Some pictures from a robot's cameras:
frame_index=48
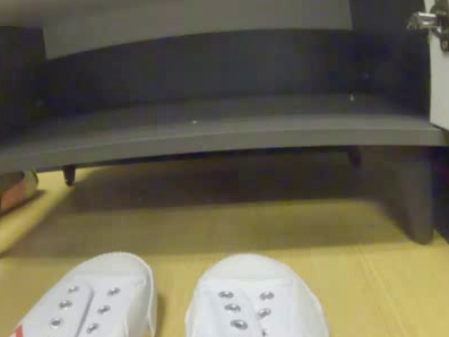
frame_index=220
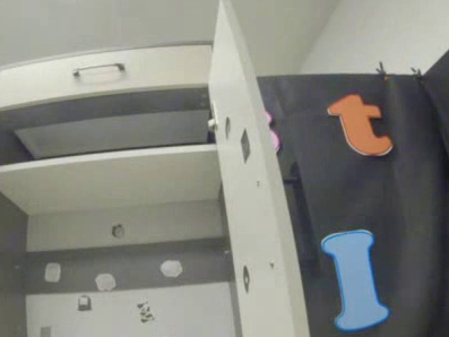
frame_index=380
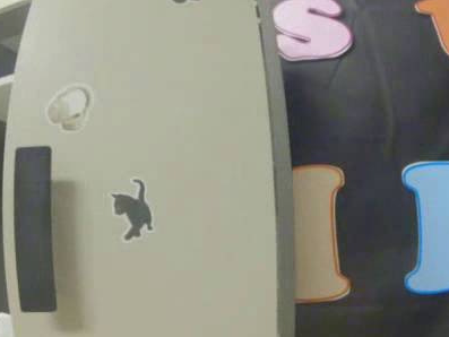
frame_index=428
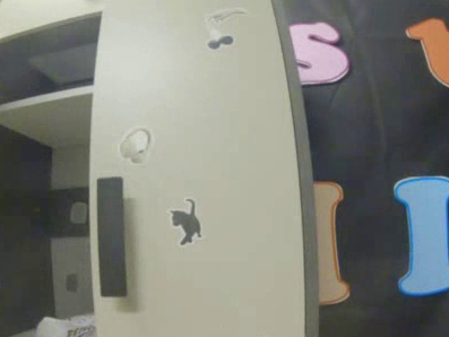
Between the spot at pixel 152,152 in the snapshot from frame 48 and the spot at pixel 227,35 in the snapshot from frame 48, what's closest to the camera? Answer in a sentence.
The spot at pixel 152,152 in the snapshot from frame 48 is closest.
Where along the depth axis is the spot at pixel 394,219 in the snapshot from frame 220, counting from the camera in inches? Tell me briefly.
Approximately 40 inches.
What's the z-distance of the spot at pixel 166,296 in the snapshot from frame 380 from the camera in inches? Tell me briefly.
Depth: 13 inches.
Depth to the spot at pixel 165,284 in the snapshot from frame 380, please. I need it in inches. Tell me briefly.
13 inches, roughly.
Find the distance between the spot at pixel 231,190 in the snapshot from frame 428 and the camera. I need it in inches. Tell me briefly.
Roughly 17 inches.
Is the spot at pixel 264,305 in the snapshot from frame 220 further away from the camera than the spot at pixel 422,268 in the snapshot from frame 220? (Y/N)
N
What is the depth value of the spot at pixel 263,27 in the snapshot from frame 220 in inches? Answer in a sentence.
I'd estimate 90 inches.
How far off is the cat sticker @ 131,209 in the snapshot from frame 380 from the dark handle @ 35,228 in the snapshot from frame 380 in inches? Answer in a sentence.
The distance is about 4 inches.
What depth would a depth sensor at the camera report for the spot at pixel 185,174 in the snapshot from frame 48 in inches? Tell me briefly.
Estimated at 22 inches.
